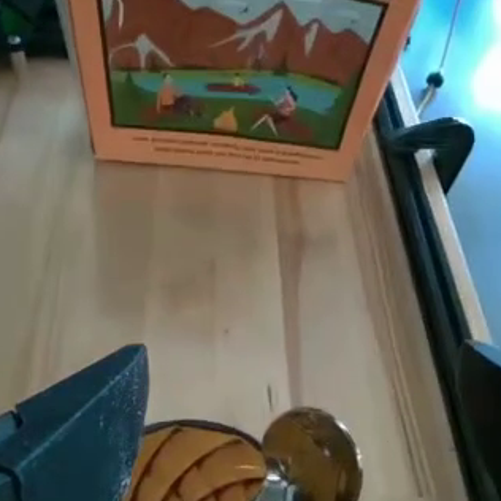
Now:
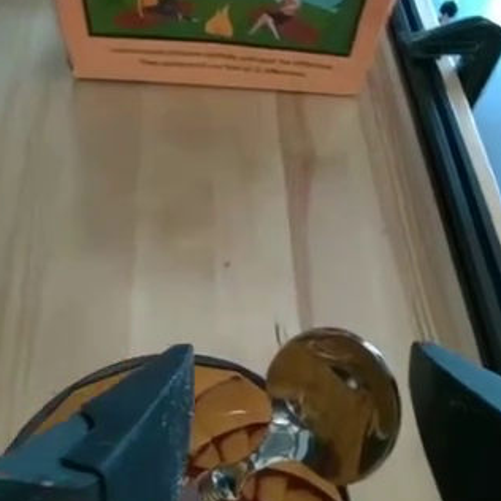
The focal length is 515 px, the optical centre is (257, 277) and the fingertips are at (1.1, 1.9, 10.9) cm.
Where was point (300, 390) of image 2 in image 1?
[289, 454]
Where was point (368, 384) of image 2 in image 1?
[338, 453]
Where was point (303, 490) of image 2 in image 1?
out of view
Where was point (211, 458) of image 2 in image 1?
out of view
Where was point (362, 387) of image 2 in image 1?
[333, 455]
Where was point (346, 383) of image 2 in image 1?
[323, 451]
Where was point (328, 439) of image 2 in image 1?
[309, 493]
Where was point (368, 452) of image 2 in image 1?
out of view
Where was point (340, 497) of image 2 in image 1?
out of view
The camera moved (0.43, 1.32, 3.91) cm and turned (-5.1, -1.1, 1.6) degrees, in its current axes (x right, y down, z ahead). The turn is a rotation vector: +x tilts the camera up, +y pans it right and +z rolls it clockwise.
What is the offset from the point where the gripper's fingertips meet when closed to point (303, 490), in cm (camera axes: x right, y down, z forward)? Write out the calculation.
Match in image 1: out of view, so can't triangulate
Depth by eye ≈ 13.8 cm
Right of the camera = (x - centre x) * depth / focal length = (303 - 257) * 13.8 / 515 = 1.2 cm
Down from the camera = (y - centre y) * depth / focal length = (490 - 277) * 13.8 / 515 = 5.7 cm
From the fingertips = (right, down, depth) - fingertips = (1.2, 5.7, 13.8) - (1.1, 1.9, 10.9) = (0.1, 3.8, 2.9) cm
Would closing now pinch that exact spot? no
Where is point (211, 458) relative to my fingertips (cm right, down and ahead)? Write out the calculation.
Match in image 1: out of view, so can't triangulate
Depth by eye ≈ 14.8 cm
Right of the camera = (x - centre x) * depth / focal length = (211 - 257) * 14.8 / 515 = -1.3 cm
Down from the camera = (y - centre y) * depth / focal length = (458 - 277) * 14.8 / 515 = 5.2 cm
From the fingertips = (right, down, depth) - fingertips = (-1.3, 5.2, 14.8) - (1.1, 1.9, 10.9) = (-2.4, 3.3, 3.9) cm
Would closing now pinch that exact spot? no
